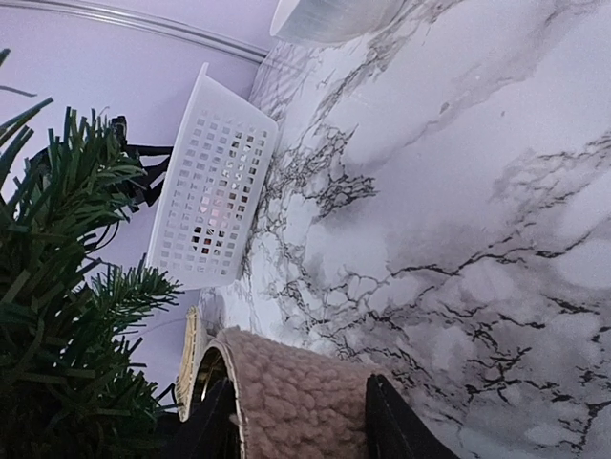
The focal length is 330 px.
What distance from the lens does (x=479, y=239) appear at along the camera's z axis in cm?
9.9

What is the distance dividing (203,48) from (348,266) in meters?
0.702

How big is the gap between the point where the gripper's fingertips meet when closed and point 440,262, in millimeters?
68

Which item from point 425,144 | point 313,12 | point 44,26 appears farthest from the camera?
point 44,26

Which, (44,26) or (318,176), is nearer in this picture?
(318,176)

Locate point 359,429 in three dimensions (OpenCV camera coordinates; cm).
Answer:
(1.8, 5.9, 8.3)

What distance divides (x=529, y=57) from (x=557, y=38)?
0.045 feet

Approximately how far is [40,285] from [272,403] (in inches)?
3.50

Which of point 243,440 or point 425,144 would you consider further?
point 425,144

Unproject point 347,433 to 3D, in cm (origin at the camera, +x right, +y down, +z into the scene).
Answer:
(1.4, 5.9, 8.1)

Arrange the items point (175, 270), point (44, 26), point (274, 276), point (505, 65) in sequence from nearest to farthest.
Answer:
1. point (505, 65)
2. point (274, 276)
3. point (175, 270)
4. point (44, 26)

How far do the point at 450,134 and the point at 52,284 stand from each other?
0.165m

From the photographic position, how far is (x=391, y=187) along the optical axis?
154 millimetres

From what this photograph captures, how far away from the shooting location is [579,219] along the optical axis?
0.066m

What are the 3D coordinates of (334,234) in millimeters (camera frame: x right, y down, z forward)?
(22, 5, 196)

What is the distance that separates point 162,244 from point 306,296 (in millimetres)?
173

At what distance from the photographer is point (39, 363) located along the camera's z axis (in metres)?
0.086

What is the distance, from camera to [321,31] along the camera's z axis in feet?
0.569

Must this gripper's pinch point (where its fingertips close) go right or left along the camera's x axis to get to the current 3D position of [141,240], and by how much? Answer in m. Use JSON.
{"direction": "left", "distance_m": 0.342}

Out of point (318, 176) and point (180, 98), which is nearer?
point (318, 176)

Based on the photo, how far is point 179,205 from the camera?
30.6 cm

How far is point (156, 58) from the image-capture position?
2.080ft

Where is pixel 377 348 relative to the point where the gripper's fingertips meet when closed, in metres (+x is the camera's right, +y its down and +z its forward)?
(0.034, 0.001, 0.040)

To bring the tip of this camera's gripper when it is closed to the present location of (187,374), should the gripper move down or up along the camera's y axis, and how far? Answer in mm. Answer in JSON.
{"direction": "down", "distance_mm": 195}

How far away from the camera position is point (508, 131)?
0.311 ft

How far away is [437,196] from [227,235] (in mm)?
260

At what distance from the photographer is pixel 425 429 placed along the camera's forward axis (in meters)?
0.062
